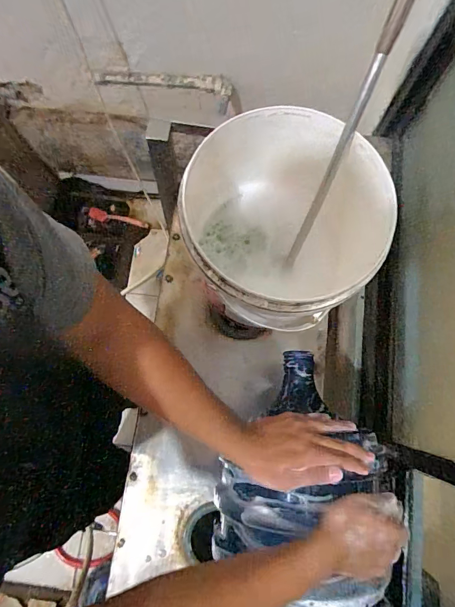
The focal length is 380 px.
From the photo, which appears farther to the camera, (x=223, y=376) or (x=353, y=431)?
(x=223, y=376)

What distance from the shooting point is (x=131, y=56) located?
0.95 meters

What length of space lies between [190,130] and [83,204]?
111.4cm

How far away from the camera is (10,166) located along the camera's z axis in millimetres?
1415

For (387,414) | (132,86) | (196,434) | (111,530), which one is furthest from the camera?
(111,530)

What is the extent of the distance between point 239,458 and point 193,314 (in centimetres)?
37.5

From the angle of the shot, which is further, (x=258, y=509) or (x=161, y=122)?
(x=161, y=122)

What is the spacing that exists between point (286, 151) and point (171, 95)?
1.964ft

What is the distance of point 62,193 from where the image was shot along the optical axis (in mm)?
1567

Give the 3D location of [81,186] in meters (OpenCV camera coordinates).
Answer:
(-0.593, -0.478, 1.528)

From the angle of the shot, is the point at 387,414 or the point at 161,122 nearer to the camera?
the point at 387,414

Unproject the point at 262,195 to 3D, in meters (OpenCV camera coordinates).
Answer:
(0.069, -0.216, 0.747)

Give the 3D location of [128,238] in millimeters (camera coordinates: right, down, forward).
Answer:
(-413, -272, 1567)

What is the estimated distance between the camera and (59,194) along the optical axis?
1573 millimetres

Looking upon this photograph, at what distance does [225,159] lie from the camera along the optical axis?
0.63 m

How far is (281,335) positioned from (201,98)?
2.401ft

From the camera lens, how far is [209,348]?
78.5 centimetres

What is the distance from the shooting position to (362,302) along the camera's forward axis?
830mm

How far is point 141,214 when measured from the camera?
1.55 m

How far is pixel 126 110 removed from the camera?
1.13 m

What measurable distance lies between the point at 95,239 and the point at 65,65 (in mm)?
691

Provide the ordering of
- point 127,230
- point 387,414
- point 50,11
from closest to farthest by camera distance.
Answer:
point 387,414 < point 50,11 < point 127,230

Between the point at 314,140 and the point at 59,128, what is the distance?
0.97 meters
